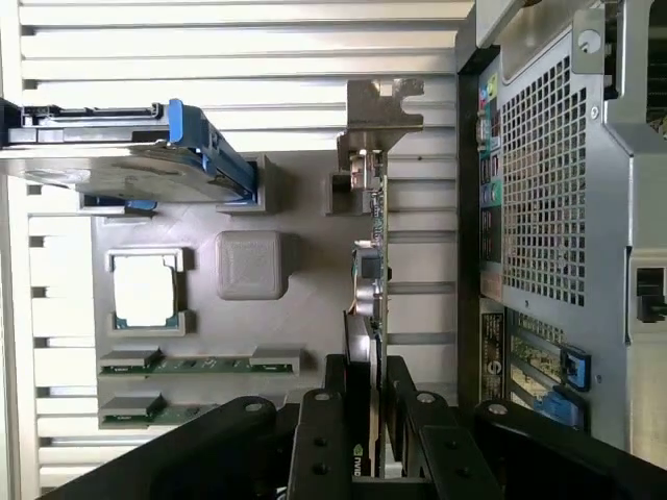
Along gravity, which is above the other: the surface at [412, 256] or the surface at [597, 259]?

the surface at [597, 259]

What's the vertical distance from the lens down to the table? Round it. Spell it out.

thirty-two centimetres

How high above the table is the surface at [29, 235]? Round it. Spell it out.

zero centimetres

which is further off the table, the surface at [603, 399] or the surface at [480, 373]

the surface at [603, 399]

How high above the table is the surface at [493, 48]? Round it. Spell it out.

six centimetres

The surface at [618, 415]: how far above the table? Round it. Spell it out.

seventeen centimetres

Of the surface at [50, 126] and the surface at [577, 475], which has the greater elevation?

the surface at [577, 475]

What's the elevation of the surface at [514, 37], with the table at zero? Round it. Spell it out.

eight centimetres

